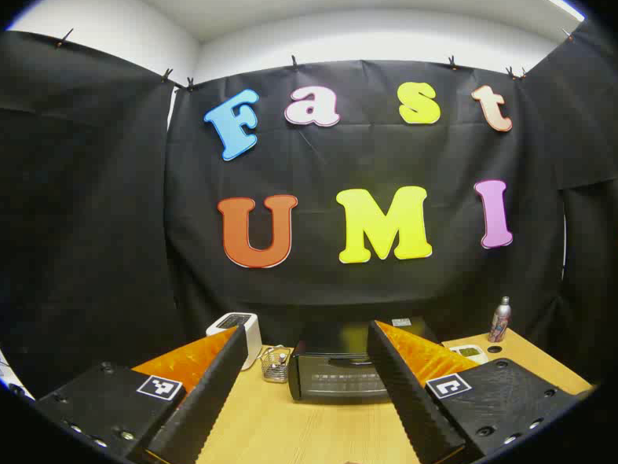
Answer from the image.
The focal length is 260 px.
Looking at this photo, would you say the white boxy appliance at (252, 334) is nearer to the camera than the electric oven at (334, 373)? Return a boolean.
False
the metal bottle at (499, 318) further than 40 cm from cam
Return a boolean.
True
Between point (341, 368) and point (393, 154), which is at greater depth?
Point (393, 154)
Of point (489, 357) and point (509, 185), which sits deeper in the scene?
Point (509, 185)
